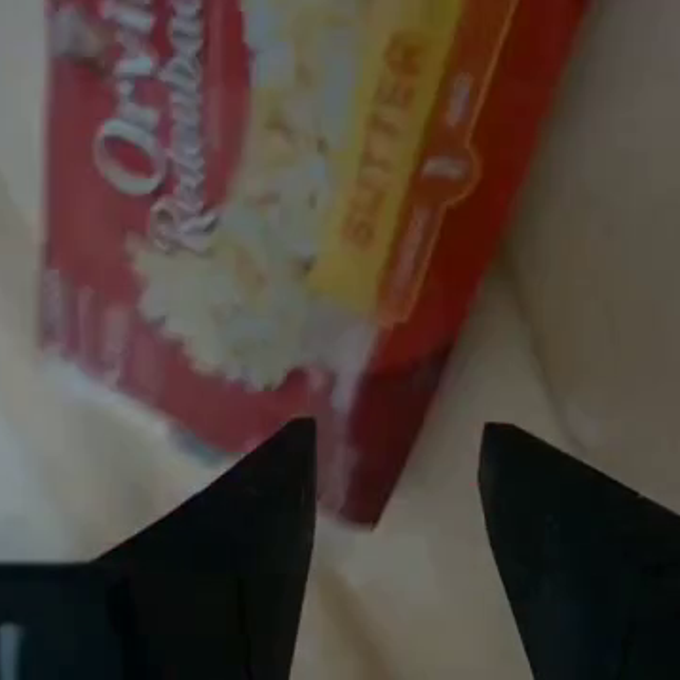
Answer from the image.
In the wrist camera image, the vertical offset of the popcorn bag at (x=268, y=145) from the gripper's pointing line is 51 millimeters up.
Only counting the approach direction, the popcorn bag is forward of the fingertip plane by 18 millimeters.
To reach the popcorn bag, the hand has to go left.
